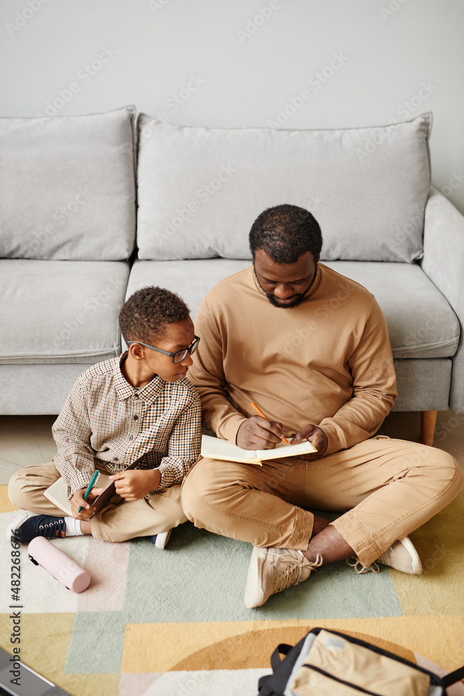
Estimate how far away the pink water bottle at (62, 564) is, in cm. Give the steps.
Edge pixels: (29, 542), (87, 587)
True span ≈ 17.7 cm
Span in pixels = √((87 - 29)² + (587 - 542)²) = 73 px
Focal length ≈ 570 px
Distance from the camera = focal length × true span / span in pixels = 570 × 17.7 / 73 = 138.2 cm
